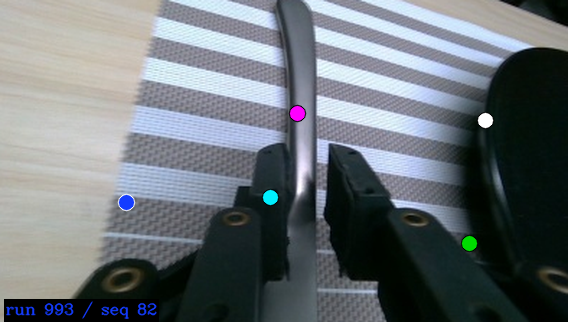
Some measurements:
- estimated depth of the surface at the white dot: 0.130 metres
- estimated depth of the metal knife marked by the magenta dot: 0.112 metres
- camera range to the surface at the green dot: 0.132 metres
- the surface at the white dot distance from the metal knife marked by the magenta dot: 0.081 metres
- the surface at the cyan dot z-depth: 0.072 metres
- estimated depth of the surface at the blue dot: 0.096 metres
